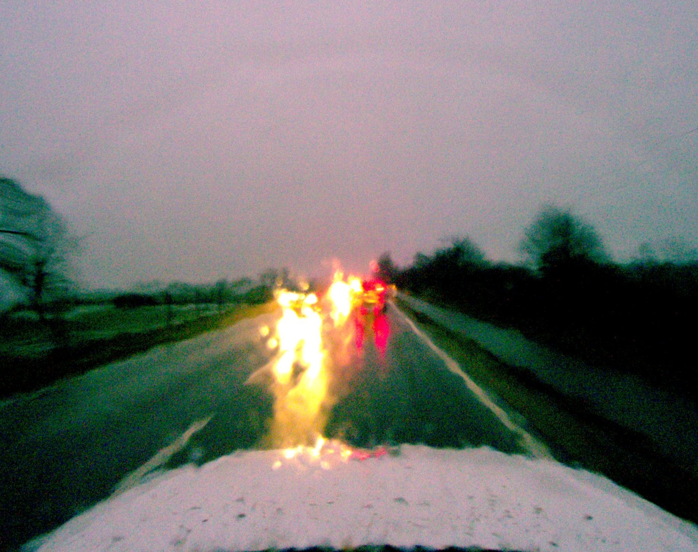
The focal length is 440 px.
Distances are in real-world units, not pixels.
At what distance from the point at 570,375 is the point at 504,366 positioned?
3.61 ft

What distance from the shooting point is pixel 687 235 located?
9.65 meters

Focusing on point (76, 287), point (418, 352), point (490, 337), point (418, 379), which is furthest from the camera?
point (76, 287)

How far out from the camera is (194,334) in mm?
15659

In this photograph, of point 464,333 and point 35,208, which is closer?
point 464,333

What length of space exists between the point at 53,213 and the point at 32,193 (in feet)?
2.88

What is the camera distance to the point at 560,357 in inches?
357

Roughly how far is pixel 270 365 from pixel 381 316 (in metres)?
13.4

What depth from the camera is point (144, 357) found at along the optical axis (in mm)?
10409

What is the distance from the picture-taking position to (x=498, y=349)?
10.2 metres

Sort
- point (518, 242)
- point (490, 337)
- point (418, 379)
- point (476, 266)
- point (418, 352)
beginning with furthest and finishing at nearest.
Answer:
point (476, 266) > point (518, 242) > point (490, 337) > point (418, 352) > point (418, 379)

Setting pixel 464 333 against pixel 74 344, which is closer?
pixel 464 333

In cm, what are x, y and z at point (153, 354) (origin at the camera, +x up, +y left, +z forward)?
(-190, 472, 1086)

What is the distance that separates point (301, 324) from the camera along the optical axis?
2529cm

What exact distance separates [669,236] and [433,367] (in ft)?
22.3

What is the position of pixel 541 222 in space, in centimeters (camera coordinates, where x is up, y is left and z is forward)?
(299, -1104, 2455)

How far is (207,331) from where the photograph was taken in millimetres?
16711

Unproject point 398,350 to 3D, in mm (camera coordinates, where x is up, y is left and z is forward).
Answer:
(-1576, -1092, 9367)

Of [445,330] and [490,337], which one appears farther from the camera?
[445,330]

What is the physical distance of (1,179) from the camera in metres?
14.2

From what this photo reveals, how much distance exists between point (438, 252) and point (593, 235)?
42011 millimetres

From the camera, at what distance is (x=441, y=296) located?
35.4 meters

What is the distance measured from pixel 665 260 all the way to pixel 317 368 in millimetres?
8402
